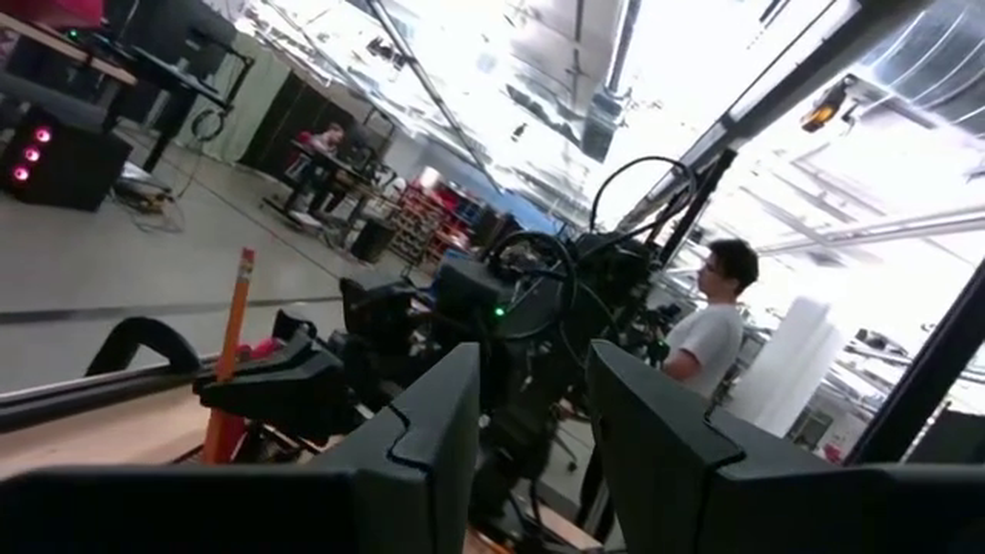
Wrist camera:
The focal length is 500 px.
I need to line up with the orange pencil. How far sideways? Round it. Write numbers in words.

Left twenty-one centimetres.

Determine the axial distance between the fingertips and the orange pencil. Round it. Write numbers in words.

Nineteen centimetres.

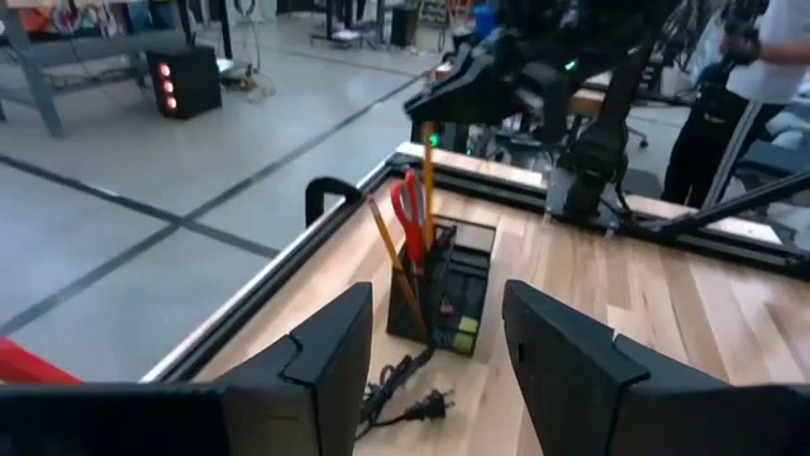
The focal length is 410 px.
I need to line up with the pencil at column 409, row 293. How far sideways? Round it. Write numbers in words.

Left one centimetre.

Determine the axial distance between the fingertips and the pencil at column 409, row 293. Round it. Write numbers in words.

Thirty centimetres.

